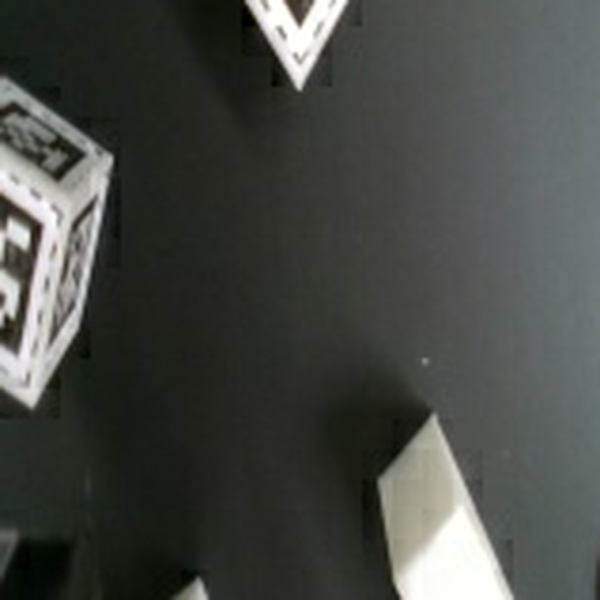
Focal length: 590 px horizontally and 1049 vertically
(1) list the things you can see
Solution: marker-patterned block, patterned corner, plain whitish block, small pale tip, dark surface
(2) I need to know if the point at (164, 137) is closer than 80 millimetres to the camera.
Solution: no
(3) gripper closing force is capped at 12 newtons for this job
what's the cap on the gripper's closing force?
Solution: the closing force is capped at 12 newtons.
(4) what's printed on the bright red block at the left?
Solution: the block at the left is white and black rather than red, and it has square marker patterns printed on it.
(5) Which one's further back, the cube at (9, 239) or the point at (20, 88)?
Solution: Of the pair the cube at (9, 239) and the point at (20, 88), the one farther out is the point at (20, 88).
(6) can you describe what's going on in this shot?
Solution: a few pale objects sit spread out on a dark, plain surface, most of them cut off by the edges of the frame. a block on the left is covered in black and white square marker patterns, and a corner with a similar border pokes in at the top. a plain whitish block is at the lower right, with a small pale tip showing along the bottom edge.
